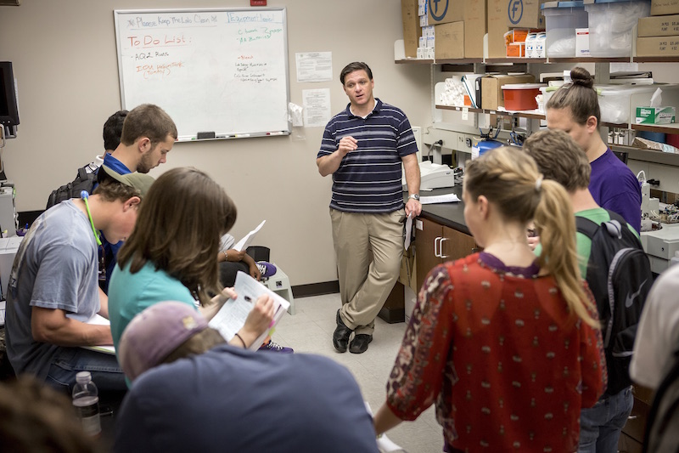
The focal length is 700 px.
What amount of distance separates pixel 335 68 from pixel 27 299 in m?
3.37

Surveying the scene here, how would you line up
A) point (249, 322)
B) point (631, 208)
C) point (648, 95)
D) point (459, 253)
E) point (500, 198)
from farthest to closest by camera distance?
point (459, 253) → point (648, 95) → point (631, 208) → point (249, 322) → point (500, 198)

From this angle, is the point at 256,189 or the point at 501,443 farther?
the point at 256,189

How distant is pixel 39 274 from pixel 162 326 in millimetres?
1137

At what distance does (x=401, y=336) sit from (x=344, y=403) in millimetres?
3366

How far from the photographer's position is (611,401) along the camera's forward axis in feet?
6.23

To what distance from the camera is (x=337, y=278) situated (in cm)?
548

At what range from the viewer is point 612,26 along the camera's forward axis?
318cm

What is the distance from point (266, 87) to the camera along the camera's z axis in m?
5.01

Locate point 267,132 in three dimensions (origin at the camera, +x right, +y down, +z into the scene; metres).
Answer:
(-0.52, -0.68, 5.07)

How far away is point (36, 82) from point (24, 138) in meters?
0.38

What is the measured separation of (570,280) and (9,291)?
6.14 feet

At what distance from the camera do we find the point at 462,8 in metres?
4.43

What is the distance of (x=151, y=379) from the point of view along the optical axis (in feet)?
3.77

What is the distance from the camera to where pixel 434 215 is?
4121 millimetres

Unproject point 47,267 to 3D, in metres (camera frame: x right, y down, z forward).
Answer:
(-0.92, 0.13, 2.19)

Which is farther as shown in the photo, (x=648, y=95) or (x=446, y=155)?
(x=446, y=155)

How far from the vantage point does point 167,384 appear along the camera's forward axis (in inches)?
44.9

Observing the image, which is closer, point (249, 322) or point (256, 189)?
point (249, 322)

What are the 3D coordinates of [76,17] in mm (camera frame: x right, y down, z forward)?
(-1729, -1374, 4590)

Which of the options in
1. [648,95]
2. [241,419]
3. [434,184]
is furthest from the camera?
[434,184]

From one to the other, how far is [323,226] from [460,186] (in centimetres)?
115

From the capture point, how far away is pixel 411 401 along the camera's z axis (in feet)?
4.99
